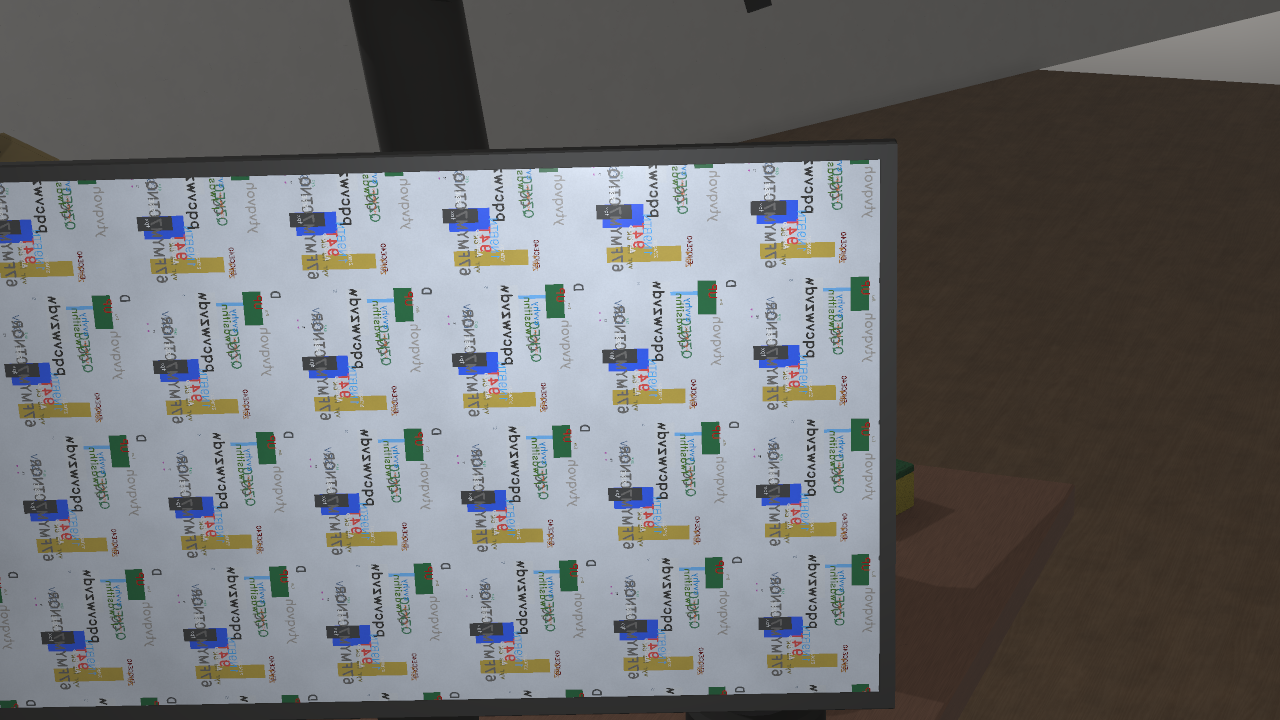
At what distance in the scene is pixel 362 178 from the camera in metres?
1.253

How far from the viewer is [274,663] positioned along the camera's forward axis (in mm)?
1355

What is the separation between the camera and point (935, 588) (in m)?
1.817

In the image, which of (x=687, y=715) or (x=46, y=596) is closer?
(x=46, y=596)

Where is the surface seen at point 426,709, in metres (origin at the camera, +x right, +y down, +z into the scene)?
(-0.121, 0.197, 1.364)

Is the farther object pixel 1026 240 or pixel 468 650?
pixel 1026 240

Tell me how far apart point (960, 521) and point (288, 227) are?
82.1 centimetres

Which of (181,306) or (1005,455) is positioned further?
(1005,455)

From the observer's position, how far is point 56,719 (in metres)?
1.372

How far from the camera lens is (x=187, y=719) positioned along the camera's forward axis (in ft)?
4.494

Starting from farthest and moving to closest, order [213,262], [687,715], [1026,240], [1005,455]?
[1026,240]
[1005,455]
[687,715]
[213,262]

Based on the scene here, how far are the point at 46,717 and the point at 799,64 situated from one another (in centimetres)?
456.8

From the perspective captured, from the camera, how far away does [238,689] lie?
4.468ft

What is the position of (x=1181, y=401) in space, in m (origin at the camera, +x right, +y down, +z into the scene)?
(0.924, 0.071, 4.121)

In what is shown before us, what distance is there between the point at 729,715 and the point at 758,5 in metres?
0.813

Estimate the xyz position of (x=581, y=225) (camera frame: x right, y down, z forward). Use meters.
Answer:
(-0.031, -0.070, 1.260)

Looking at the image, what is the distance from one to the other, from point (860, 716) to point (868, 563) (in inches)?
13.44

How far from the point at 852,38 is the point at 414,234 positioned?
4706 mm

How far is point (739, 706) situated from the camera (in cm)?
135.9

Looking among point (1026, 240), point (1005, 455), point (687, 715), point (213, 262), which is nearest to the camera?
point (213, 262)

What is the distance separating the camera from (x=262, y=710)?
1.367 meters

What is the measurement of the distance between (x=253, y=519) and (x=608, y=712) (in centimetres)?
22.7

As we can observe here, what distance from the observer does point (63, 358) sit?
129.3 centimetres
